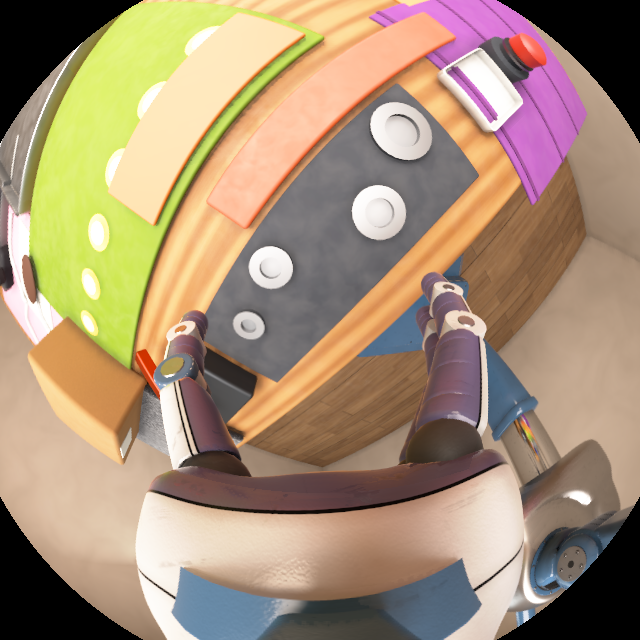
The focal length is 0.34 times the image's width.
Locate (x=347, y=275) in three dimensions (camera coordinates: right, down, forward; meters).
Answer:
(0.043, -0.069, 0.334)

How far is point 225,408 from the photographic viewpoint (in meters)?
0.416

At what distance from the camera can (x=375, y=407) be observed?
1682 mm

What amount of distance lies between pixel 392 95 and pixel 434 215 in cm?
20.1

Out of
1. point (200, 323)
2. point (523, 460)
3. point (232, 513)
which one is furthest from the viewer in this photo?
point (523, 460)

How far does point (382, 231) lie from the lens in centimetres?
28.9

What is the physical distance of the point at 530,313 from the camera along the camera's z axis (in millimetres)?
1274

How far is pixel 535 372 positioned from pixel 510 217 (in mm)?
1145

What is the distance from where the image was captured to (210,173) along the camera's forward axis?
0.244 metres

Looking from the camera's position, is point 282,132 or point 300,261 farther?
point 300,261

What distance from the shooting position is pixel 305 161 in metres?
0.248

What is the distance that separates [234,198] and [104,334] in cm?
47.9

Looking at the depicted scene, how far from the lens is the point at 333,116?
201mm

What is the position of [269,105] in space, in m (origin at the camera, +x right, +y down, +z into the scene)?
(-0.070, -0.298, 0.197)

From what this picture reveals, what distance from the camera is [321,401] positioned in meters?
1.600

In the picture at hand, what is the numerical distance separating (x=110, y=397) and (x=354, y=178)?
0.672 m

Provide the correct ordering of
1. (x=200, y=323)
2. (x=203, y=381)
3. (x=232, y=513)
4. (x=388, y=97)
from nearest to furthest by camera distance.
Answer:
(x=232, y=513), (x=203, y=381), (x=200, y=323), (x=388, y=97)

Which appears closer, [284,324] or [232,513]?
[232,513]

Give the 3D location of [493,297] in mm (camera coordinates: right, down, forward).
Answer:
(1196, -155, 1185)

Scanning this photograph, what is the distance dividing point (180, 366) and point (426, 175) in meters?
0.362

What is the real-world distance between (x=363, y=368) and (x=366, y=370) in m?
0.032

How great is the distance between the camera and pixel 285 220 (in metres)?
0.287

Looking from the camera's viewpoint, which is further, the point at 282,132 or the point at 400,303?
the point at 400,303
